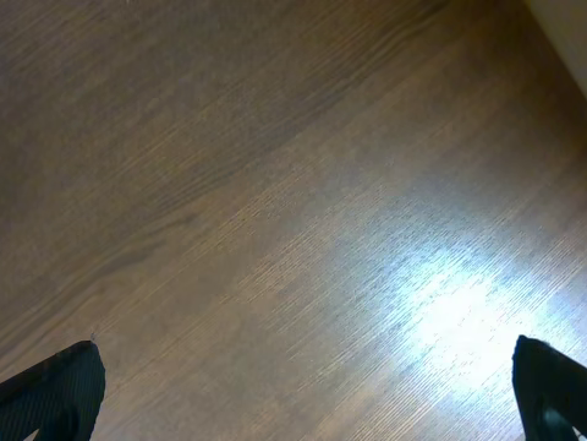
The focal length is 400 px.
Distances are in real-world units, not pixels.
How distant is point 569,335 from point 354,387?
23.3cm

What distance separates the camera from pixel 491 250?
1.274 feet

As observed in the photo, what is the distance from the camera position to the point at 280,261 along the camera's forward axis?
356mm

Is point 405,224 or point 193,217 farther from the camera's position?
point 405,224

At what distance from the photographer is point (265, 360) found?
14.05 inches

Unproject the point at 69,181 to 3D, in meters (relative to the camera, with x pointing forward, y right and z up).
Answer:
(0.326, -0.185, 0.032)

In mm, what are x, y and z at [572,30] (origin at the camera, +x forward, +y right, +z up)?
(369, 262, 179)

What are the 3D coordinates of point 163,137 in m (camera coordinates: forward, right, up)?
(0.337, -0.111, 0.070)

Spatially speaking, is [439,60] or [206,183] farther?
[439,60]

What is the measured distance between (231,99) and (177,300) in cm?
18.0

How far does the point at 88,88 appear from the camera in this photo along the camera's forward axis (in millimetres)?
326

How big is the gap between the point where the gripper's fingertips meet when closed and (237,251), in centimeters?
25.9

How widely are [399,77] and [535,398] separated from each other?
334 millimetres

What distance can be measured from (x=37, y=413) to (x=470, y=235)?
381 mm

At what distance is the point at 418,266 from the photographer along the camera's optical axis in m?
0.38

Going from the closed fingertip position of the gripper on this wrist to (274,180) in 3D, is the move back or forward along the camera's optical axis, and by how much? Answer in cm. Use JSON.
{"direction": "forward", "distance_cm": 25.8}

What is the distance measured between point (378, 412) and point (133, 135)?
1.098ft

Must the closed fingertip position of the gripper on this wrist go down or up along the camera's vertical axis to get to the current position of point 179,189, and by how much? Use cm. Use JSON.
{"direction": "up", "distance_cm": 6.1}

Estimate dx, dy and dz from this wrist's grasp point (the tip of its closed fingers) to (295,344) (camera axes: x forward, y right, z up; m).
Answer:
(0.266, 0.002, -0.078)

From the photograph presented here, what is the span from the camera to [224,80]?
34.3cm

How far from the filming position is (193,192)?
342 mm

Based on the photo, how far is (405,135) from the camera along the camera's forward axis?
37.1 centimetres

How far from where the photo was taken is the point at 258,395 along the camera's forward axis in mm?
357

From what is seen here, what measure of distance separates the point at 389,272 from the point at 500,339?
137mm

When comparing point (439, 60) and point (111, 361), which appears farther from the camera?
point (439, 60)
